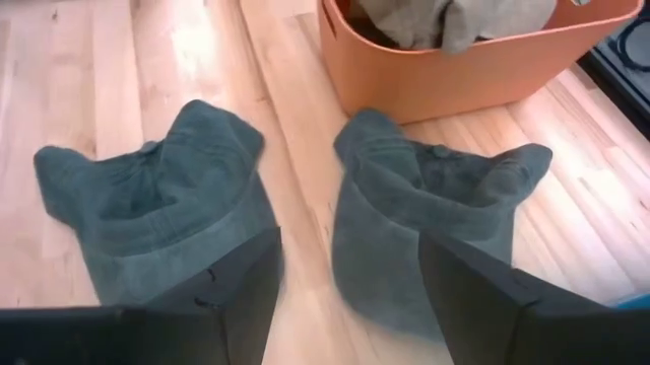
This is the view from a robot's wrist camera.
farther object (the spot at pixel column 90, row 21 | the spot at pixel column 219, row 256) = the spot at pixel column 90, row 21
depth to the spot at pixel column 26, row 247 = 28.3 centimeters
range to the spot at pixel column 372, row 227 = 27.6 centimeters
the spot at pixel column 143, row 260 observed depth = 24.2 centimeters
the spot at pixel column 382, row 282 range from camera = 25.4 centimeters
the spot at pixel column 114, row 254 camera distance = 24.4 centimeters
